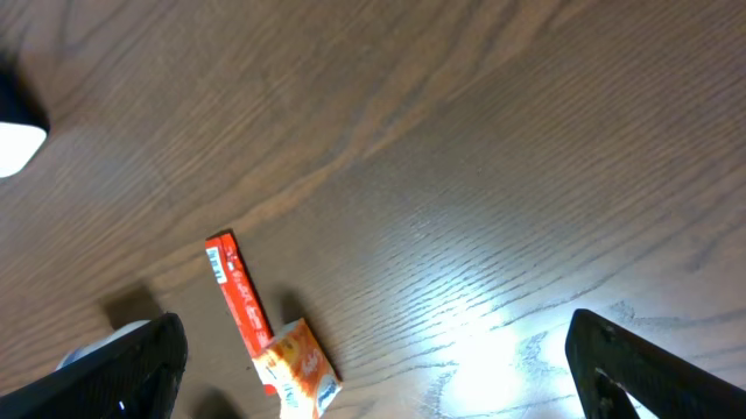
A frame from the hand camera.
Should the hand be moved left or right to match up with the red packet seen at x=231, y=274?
Left, no doubt.
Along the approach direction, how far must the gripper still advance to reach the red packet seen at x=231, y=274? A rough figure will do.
About 21 centimetres along the axis.
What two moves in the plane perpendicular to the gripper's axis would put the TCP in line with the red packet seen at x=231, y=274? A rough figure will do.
Shift 13 centimetres left and 12 centimetres down.
